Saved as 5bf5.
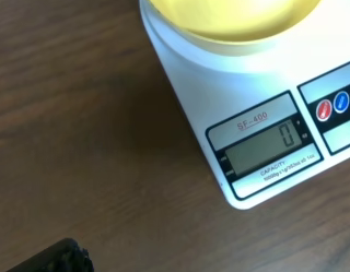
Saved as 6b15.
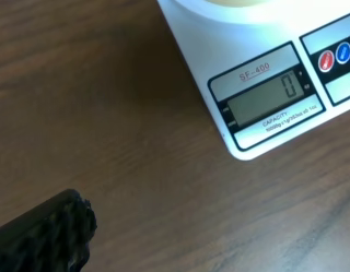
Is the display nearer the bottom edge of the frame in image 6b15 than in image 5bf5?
no
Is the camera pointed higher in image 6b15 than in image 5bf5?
no
